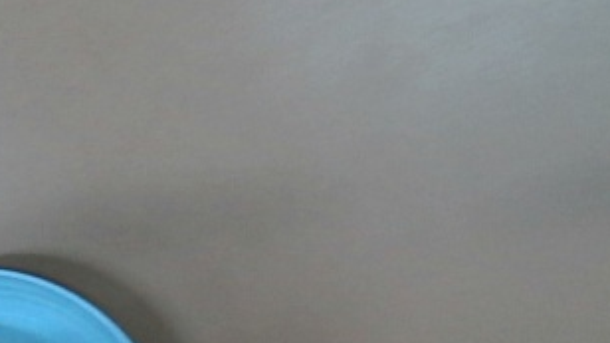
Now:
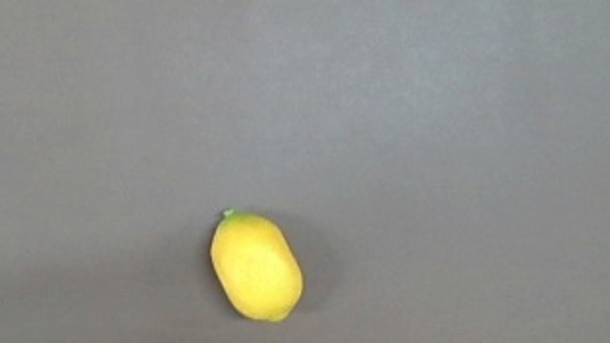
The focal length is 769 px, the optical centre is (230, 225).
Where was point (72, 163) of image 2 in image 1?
[385, 118]
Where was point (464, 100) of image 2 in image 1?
out of view
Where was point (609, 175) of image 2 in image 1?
out of view
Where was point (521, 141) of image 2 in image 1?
out of view
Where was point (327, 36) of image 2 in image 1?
out of view
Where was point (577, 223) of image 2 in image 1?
out of view
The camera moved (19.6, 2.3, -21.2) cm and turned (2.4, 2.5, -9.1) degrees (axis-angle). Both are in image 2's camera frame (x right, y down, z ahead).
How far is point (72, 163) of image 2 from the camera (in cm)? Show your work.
Same point in image 1: (385, 118)
Lens distortion: small
With the camera's turn undone = (385, 118) rotated by (-2.4, -2.5, 9.1) degrees = (362, 174)
Disparity in x = 362 - 72 = 290 px
Pixels from centre = 362 - 230 = 132 px
Depth = (focal length · move right - pixels from centre · move ahead) / disparity = (769 · 19.6 - 132 · (-21.2)) / 290 = (15072.4 - (-2798.4)) / 290 = 17870.8 / 290 = 61.6 cm
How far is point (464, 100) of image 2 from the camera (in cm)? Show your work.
Same point in image 1: out of view, so can't triangulate
Depth by eye ≈ 59.1 cm
